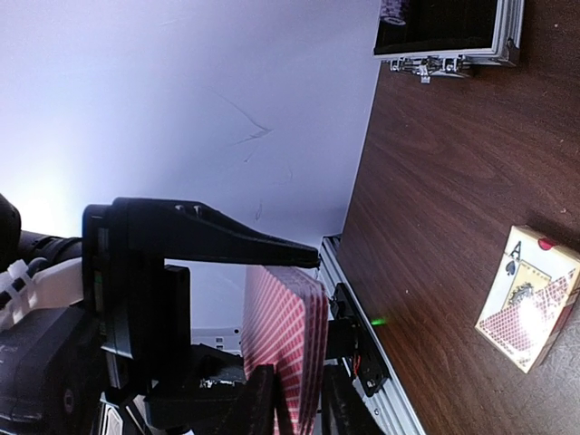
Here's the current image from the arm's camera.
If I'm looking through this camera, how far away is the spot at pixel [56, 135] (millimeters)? 408 mm
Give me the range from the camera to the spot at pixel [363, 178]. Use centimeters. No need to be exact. 46 cm
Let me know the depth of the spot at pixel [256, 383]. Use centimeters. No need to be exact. 8 cm
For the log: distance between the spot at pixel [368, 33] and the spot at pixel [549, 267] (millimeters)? 422 mm
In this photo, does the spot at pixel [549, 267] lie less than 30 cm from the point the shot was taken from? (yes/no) yes
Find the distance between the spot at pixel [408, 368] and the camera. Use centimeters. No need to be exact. 33 cm
